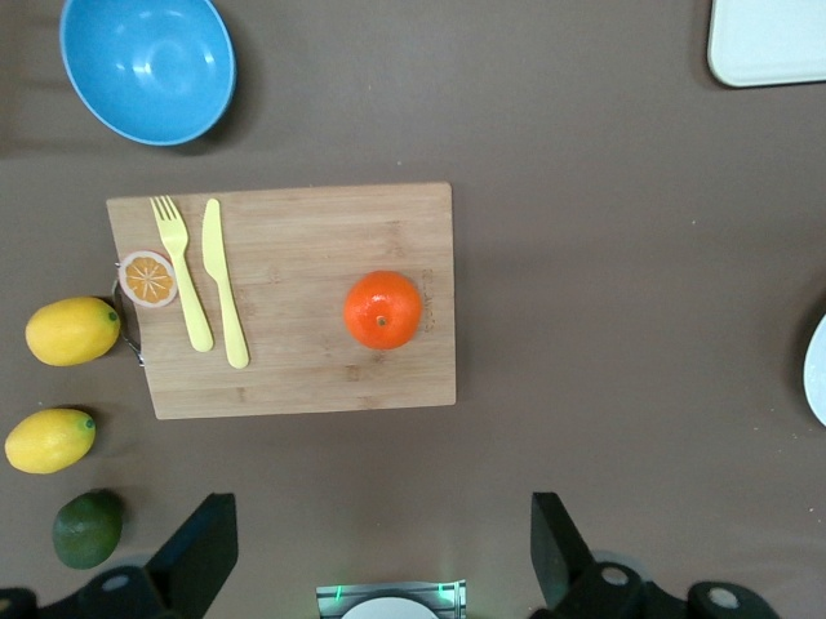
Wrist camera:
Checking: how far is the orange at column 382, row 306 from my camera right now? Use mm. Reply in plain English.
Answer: I'd say 456 mm.
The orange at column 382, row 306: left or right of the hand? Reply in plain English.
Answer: Left for the orange at column 382, row 306.
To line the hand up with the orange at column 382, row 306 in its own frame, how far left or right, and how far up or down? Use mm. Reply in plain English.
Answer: Go 22 mm left and 44 mm up.
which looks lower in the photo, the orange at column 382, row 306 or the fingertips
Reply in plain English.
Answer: The fingertips are lower in the photo.
